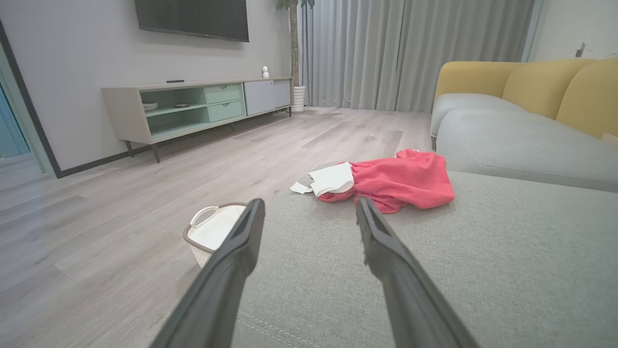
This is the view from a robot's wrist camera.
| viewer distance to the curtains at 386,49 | 344cm |
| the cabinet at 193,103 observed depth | 198cm |
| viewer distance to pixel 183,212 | 108cm |
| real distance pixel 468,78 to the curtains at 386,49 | 143cm |
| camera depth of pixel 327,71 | 393cm |
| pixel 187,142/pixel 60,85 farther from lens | Pixel 187,142 |
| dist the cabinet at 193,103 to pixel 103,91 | 61cm |
